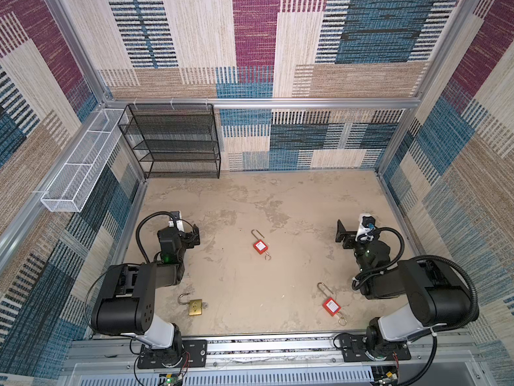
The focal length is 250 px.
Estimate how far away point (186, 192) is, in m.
1.165
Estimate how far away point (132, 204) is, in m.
1.178
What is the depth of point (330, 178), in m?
1.217
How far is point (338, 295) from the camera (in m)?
0.856
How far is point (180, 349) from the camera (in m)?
0.680
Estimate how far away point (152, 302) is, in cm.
49.5
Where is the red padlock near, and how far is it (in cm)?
(330, 306), 81.5 cm
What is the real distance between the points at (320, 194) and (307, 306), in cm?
50.5
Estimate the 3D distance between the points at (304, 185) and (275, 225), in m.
0.278
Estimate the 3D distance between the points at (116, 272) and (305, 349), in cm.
59.8
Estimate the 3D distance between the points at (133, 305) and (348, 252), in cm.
77.5
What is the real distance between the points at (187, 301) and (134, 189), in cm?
63.7
